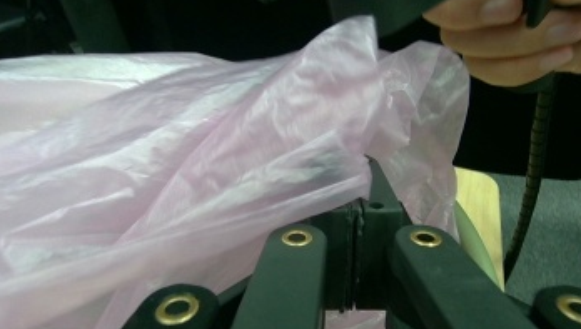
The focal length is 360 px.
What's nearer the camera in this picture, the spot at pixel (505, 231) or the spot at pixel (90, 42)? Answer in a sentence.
Of the spot at pixel (505, 231) and the spot at pixel (90, 42), the camera is closer to the spot at pixel (505, 231).
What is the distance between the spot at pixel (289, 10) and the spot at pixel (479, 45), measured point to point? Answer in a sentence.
The spot at pixel (289, 10) and the spot at pixel (479, 45) sit about 1072 millimeters from each other.
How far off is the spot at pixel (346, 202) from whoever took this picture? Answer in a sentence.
The spot at pixel (346, 202) has a depth from the camera of 88 millimeters.
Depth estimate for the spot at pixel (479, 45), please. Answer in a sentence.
The spot at pixel (479, 45) is at a depth of 144 millimeters.
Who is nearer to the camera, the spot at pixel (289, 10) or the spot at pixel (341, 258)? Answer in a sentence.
Of the spot at pixel (289, 10) and the spot at pixel (341, 258), the one in front from the camera's view is the spot at pixel (341, 258).
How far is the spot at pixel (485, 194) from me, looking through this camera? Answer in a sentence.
The camera is separated from the spot at pixel (485, 194) by 434 millimeters.
